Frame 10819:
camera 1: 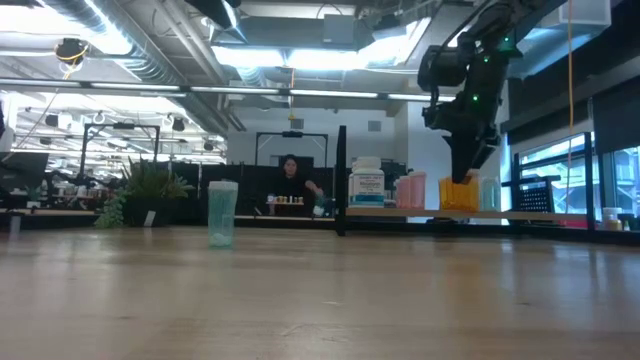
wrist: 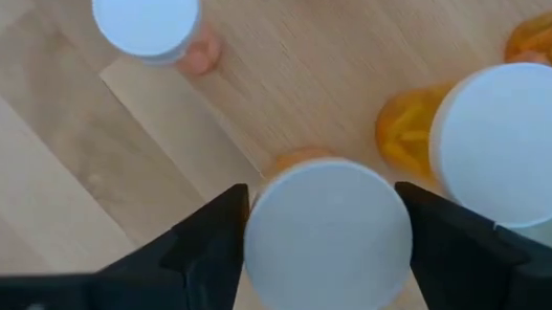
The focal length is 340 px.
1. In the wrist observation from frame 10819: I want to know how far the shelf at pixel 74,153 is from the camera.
The shelf at pixel 74,153 sits about 19.6 cm away.
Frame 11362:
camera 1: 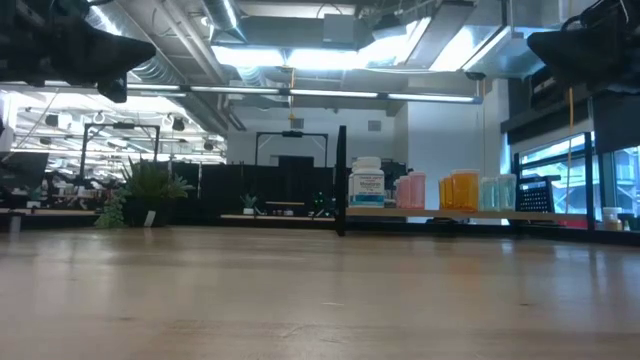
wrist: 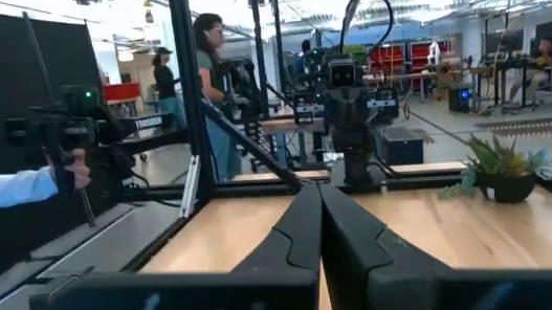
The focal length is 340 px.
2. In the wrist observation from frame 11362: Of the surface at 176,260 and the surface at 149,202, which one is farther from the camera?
The surface at 149,202 sits farther back.
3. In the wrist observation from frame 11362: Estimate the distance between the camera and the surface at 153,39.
Approximately 461.7 cm.
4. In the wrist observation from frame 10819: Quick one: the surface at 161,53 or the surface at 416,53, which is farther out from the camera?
The surface at 416,53.
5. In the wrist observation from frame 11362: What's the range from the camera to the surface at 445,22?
Somewhere near 491.5 cm.
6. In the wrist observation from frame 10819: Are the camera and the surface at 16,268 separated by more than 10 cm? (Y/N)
Y
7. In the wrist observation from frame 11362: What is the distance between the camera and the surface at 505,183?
58.9 cm or so.
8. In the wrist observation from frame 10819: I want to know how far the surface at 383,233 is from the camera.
Looks like 8.7 cm.
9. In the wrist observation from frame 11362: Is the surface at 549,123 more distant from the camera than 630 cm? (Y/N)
N
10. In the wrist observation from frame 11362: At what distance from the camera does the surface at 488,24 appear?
Roughly 485.8 cm from the viewpoint.
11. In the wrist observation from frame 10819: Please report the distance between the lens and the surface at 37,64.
The camera is 19.0 cm from the surface at 37,64.
